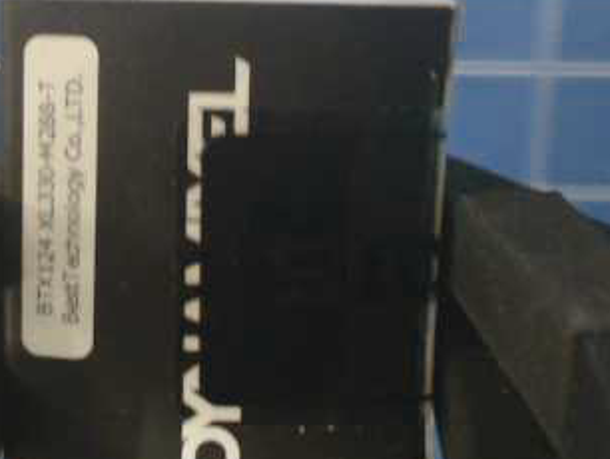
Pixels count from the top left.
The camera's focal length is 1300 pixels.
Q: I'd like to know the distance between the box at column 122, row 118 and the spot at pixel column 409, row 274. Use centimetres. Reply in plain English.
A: Roughly 3.4 cm in a straight line.
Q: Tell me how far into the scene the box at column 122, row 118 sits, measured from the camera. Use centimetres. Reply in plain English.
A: The camera is 13.1 cm from the box at column 122, row 118.
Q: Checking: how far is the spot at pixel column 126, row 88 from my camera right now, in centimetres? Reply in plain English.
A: Approximately 13.1 cm.
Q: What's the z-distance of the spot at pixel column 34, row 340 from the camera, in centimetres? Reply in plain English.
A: Roughly 13.8 cm.
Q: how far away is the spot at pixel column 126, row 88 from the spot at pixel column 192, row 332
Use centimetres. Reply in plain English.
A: Just about 2.7 cm.
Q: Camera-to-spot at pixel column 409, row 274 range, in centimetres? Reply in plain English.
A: About 13.6 cm from the camera.
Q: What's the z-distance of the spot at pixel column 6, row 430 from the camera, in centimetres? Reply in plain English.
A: 14.0 cm, roughly.
